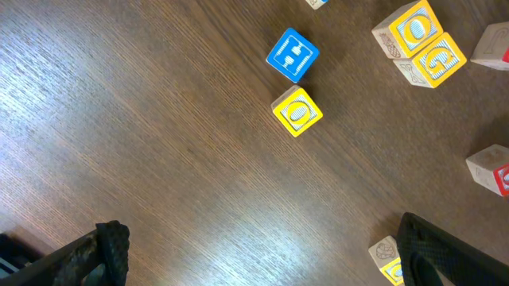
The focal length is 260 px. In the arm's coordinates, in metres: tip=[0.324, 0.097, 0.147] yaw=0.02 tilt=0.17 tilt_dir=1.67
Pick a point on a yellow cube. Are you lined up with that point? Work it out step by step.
Yellow cube: pixel (297, 111)
Spot straight below the gripper: (256, 131)
Gap right in the picture ≈ 0.033 m
Gap up in the picture ≈ 0.025 m
Picture right, in the arm's axes = (cos(yaw), sin(yaw)) = (cos(0.02), sin(0.02)) = (1.000, 0.020)
Picture up, in the arm's axes = (-sin(yaw), cos(yaw)) = (-0.020, 1.000)
Move = gap right × picture right + gap up × picture up = 0.033 × (1.000, 0.020) + 0.025 × (-0.020, 1.000) = (0.033, 0.026) m
Goal = tip + move = (0.324, 0.097) + (0.033, 0.026) = (0.357, 0.123) m
Length of the move = √(0.033² + 0.026²) = 0.042 m
Lined up (within 0.02 m)? 0.042 ≥ 0.02, so no
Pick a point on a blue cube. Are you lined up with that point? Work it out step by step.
Blue cube: pixel (292, 54)
Spot straight below the gripper: (256, 131)
Gap right in the picture ≈ 0.026 m
Gap up in the picture ≈ 0.069 m
Picture right, in the arm's axes = (cos(yaw), sin(yaw)) = (cos(0.02), sin(0.02)) = (1.000, 0.020)
Picture up, in the arm's axes = (-sin(yaw), cos(yaw)) = (-0.020, 1.000)
Move = gap right × picture right + gap up × picture up = 0.026 × (1.000, 0.020) + 0.069 × (-0.020, 1.000) = (0.025, 0.070) m
Goal = tip + move = (0.324, 0.097) + (0.025, 0.070) = (0.349, 0.167) m
Length of the move = √(0.025² + 0.070²) = 0.074 m
Lined up (within 0.02 m)? 0.074 ≥ 0.02, so no
